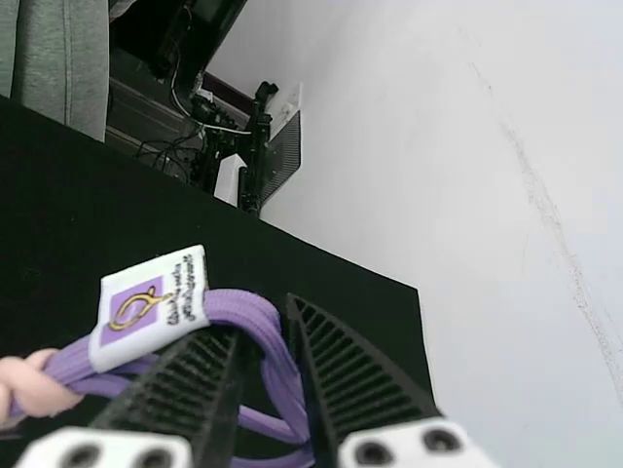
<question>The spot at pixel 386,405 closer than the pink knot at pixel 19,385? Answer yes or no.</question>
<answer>Yes</answer>
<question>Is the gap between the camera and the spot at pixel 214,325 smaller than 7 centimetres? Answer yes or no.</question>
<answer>No</answer>
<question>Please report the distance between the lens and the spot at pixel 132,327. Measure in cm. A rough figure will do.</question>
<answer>12</answer>
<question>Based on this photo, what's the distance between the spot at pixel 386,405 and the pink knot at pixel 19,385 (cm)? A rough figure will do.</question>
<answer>10</answer>
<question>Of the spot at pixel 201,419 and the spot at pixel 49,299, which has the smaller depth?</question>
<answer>spot at pixel 201,419</answer>
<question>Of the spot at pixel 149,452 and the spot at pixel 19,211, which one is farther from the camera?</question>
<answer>spot at pixel 19,211</answer>
